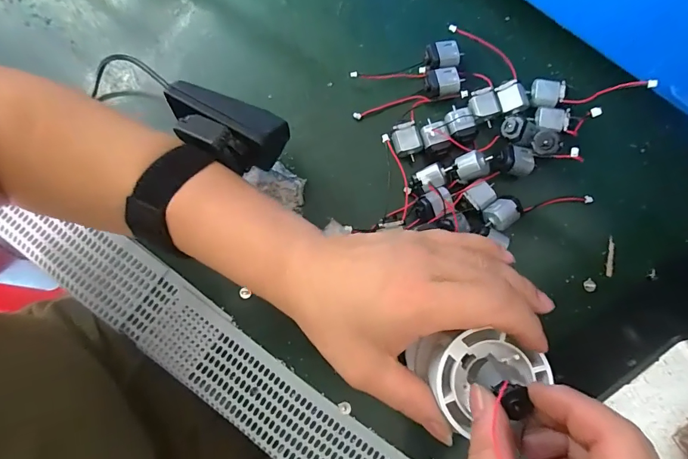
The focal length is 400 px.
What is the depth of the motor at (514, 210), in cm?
27.1
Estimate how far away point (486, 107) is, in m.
0.278
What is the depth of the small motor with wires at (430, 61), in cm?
29.3
